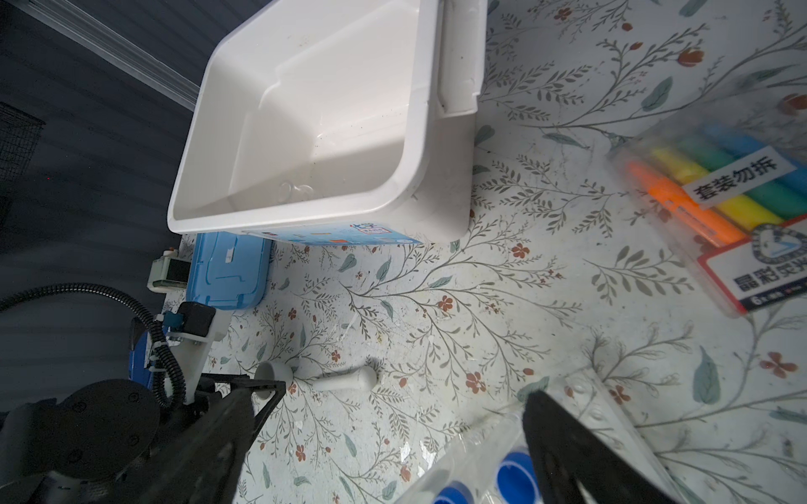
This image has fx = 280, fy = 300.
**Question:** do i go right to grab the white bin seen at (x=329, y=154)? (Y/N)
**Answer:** N

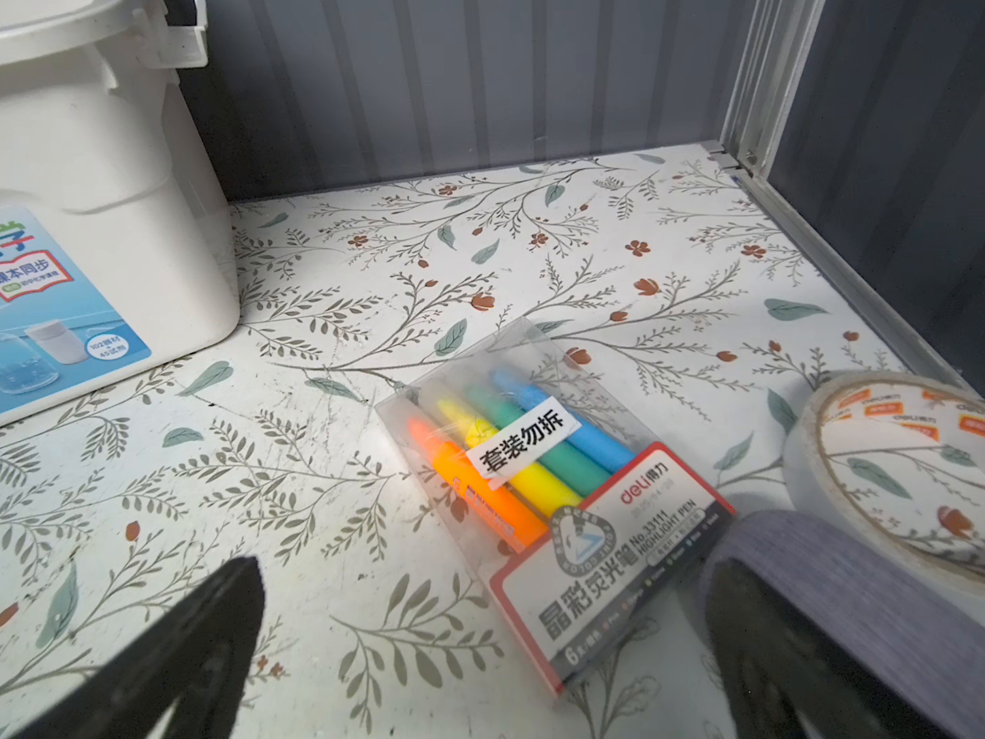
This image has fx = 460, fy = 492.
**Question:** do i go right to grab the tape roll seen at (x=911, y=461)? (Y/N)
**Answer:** Y

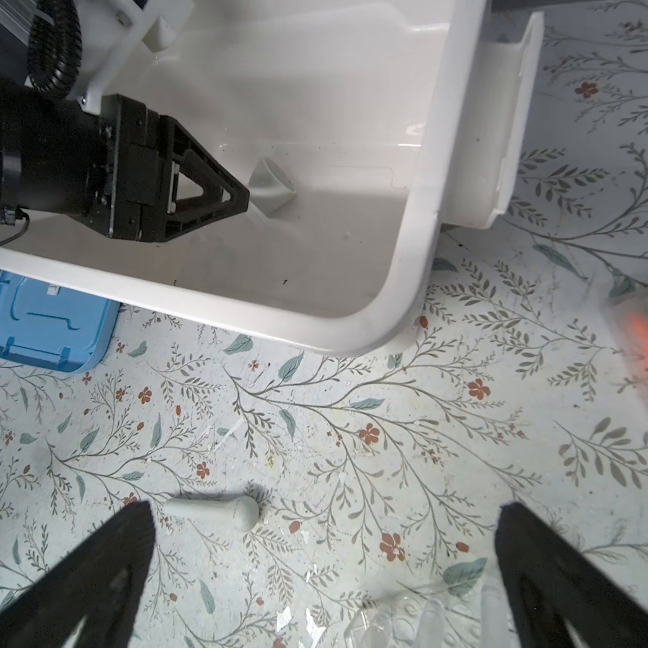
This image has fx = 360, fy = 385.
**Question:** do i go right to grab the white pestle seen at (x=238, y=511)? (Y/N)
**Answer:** N

